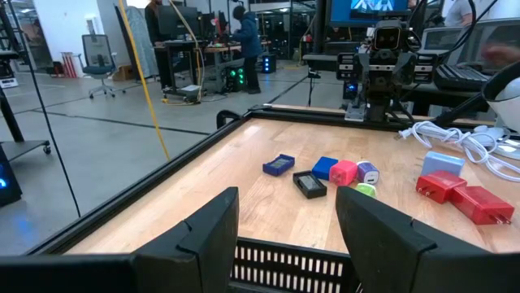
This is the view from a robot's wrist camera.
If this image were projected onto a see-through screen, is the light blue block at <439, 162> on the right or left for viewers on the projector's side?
right
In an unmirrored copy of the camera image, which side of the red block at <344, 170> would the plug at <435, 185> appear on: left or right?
right
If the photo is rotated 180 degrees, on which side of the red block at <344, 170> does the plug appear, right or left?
left
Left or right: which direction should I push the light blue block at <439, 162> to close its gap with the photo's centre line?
left
